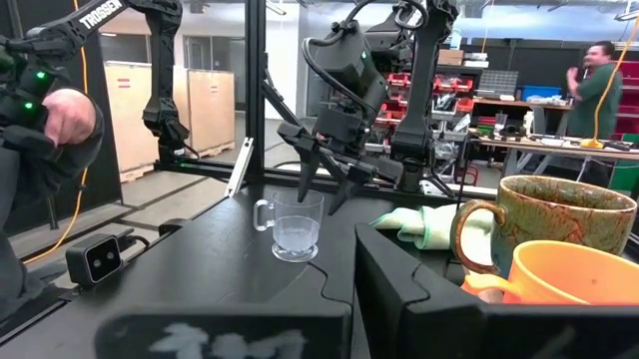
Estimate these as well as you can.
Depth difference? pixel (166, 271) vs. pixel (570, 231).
by 15.3 centimeters
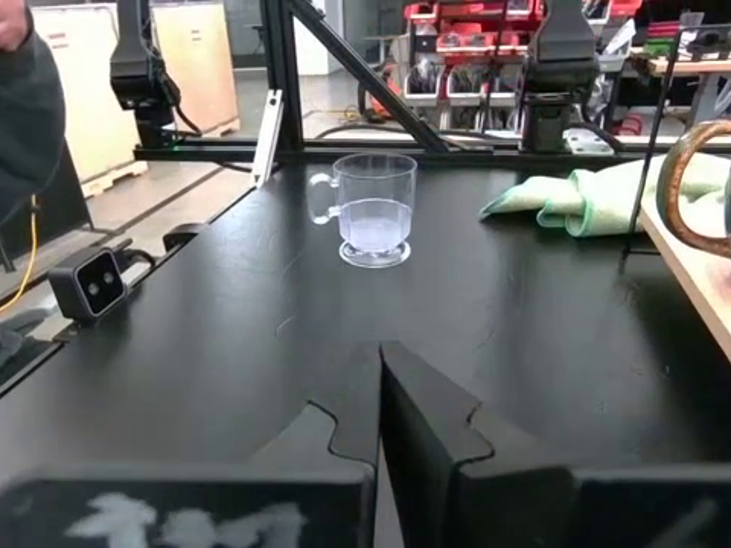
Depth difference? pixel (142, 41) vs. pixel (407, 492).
by 61.9 centimeters
